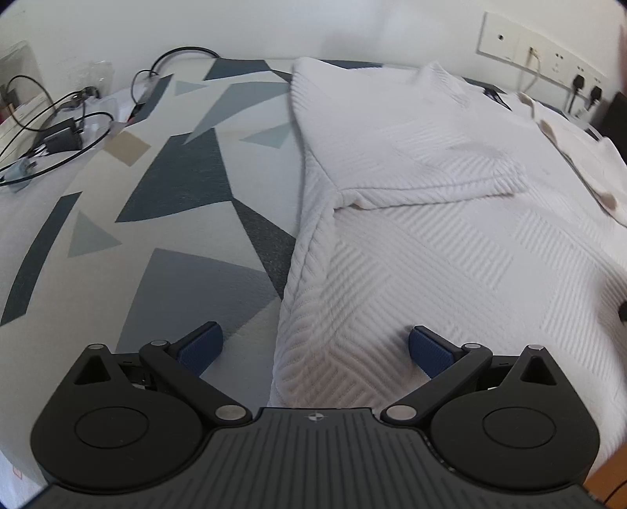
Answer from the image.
Camera-to-white sweater located at <423, 250> range?
18.3 cm
For this image, determine the depth of the patterned tablecloth located at <183, 188>.
22.5 cm
Tell me: pixel <177, 205> or pixel <437, 305>, which is nearer the camera?
Pixel <437, 305>
Could you check which is nearer to the camera, pixel <195, 155> or pixel <108, 244>?
Pixel <108, 244>
camera to pixel <167, 224> distance pls
20.2 cm
Of pixel <180, 388> and pixel <171, 141>, which is a longer way from the camera?
Pixel <171, 141>
